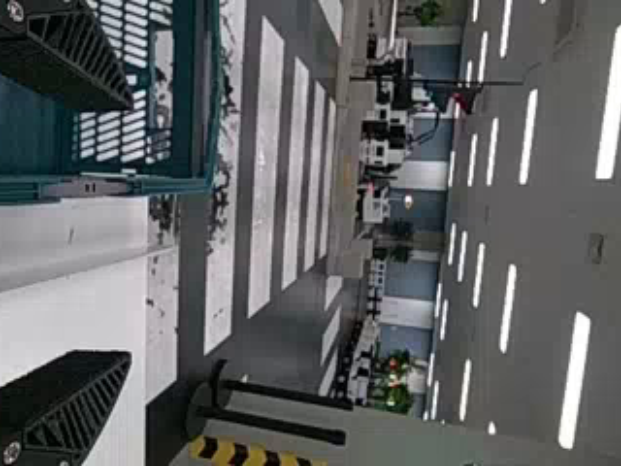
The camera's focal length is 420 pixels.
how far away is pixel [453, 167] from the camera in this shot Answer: Approximately 13364 millimetres.
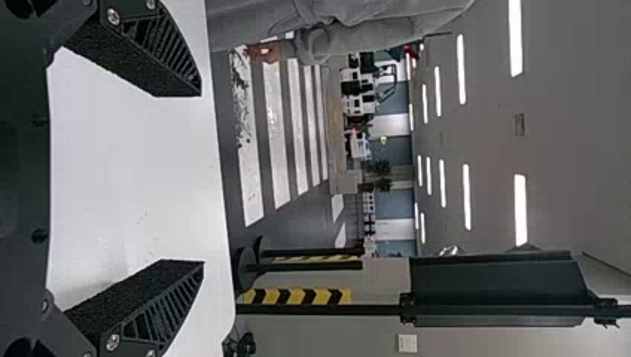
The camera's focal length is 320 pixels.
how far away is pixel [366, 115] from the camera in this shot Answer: Approximately 8660 millimetres.
